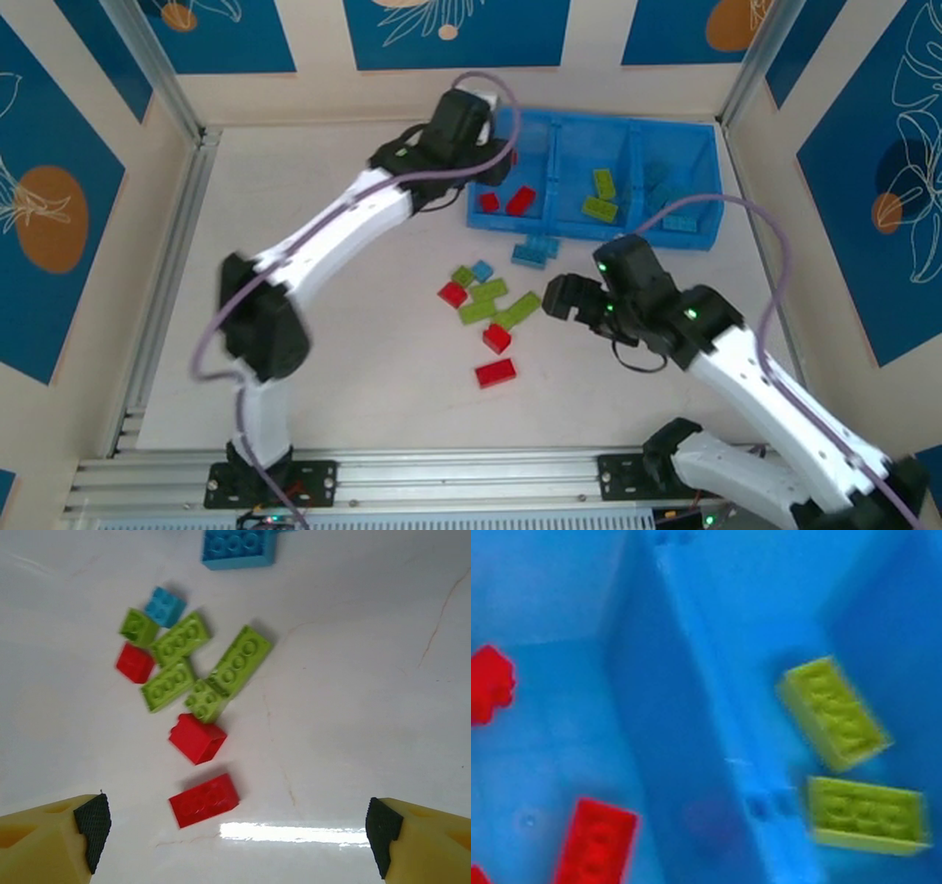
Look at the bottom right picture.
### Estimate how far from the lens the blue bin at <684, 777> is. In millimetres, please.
About 318 millimetres

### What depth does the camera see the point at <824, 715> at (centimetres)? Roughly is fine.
About 41 centimetres

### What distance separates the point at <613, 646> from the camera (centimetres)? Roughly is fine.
About 38 centimetres

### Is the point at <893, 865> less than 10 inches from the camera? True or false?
False

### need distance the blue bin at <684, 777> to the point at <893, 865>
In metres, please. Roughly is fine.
About 0.15 metres

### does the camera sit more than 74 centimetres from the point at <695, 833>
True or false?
False

